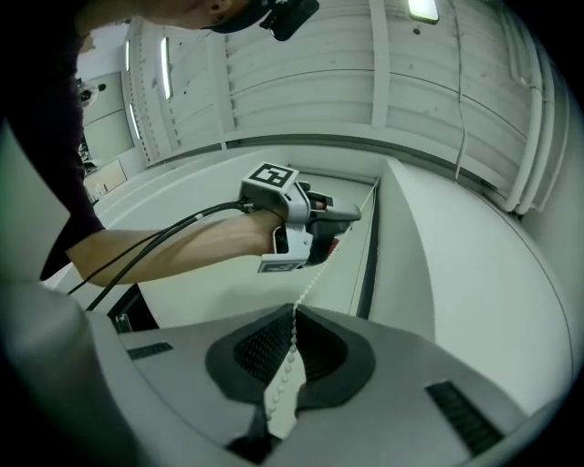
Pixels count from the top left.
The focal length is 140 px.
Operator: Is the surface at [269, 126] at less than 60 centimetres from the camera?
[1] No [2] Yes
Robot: 1
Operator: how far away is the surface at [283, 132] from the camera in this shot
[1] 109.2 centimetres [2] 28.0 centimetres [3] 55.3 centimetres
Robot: 1
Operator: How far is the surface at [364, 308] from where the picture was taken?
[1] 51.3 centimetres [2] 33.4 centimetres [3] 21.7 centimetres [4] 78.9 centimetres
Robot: 2
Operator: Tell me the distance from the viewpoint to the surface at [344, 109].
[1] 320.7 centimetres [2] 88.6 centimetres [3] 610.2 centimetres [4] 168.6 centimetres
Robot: 2
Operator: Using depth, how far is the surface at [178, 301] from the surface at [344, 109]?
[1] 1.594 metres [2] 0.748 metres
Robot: 1
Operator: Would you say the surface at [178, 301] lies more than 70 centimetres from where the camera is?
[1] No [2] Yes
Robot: 1
